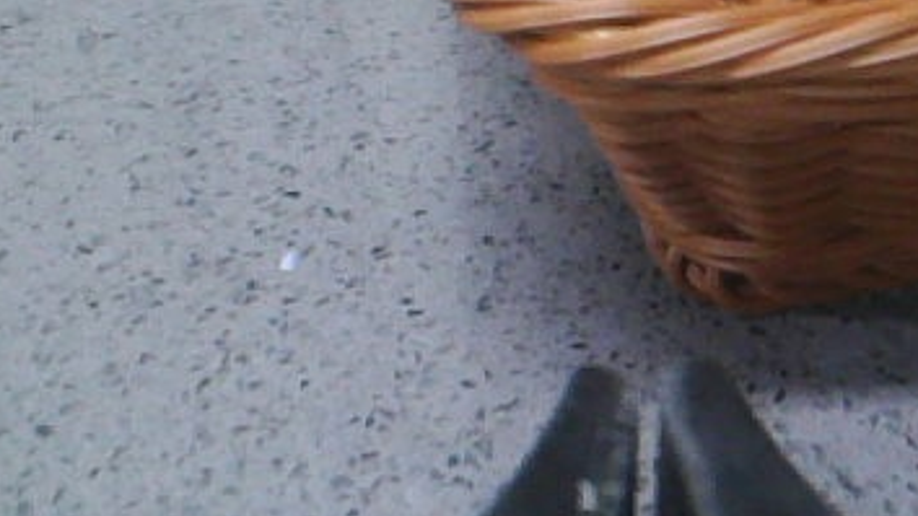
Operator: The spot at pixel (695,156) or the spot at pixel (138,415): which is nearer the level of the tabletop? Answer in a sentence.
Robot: The spot at pixel (138,415) is lower.
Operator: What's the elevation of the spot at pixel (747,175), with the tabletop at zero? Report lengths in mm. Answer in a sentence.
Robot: Its height is 37 millimeters.
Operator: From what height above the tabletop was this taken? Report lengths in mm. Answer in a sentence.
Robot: The camera is at 134 millimeters.
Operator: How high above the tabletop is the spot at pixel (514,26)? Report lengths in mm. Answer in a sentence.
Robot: Its height is 65 millimeters.
